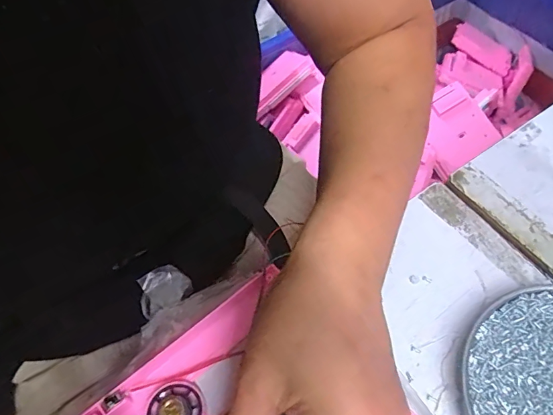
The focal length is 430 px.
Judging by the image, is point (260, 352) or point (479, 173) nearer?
point (260, 352)

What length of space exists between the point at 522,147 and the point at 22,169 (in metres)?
0.451

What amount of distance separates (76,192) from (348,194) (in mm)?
313

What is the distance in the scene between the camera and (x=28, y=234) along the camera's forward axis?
0.423 meters

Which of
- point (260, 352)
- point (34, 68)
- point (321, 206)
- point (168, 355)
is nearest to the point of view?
point (260, 352)

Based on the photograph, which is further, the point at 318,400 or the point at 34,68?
the point at 34,68

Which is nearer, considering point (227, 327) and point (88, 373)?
point (227, 327)

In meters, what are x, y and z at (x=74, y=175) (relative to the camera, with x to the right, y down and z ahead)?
(-0.190, -0.030, 0.438)

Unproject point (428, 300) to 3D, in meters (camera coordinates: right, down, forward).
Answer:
(0.110, 0.067, 0.297)

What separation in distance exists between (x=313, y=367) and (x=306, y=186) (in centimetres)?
27.3

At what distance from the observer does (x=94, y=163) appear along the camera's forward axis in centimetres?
44.1

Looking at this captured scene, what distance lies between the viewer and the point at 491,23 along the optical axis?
1.105 meters

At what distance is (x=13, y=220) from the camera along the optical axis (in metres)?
0.419

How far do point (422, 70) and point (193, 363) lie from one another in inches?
9.42

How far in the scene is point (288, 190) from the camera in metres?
0.410

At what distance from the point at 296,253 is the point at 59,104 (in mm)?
322

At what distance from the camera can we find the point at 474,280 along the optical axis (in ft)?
0.983

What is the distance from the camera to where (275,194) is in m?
0.406

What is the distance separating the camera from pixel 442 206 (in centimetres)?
34.1

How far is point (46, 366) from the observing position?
0.342 meters

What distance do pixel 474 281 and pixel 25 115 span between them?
410 millimetres

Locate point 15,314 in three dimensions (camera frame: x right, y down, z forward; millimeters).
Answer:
(-226, 95, 404)

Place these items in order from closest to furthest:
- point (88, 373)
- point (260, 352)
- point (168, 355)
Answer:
point (260, 352) → point (168, 355) → point (88, 373)
